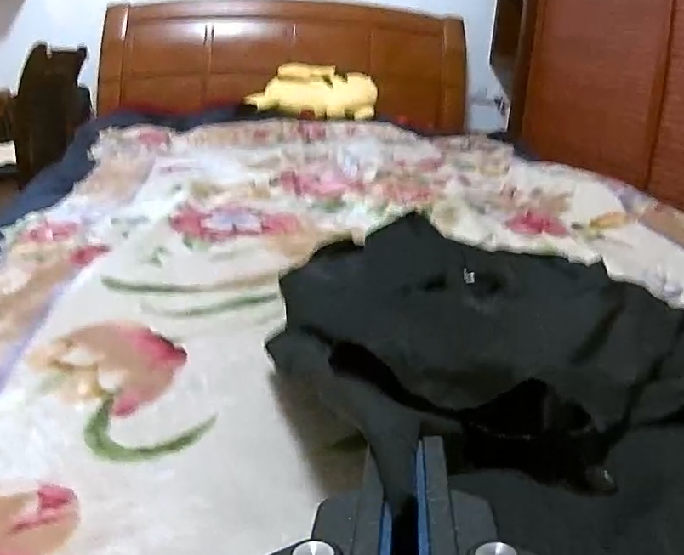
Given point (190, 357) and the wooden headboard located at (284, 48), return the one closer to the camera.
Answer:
Point (190, 357)
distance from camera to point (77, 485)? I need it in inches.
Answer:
About 11.5in
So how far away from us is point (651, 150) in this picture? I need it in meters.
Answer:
About 1.255m
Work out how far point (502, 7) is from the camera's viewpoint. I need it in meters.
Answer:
About 1.988m
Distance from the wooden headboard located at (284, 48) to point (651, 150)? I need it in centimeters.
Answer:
About 134.7cm
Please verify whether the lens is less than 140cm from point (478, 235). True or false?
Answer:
True
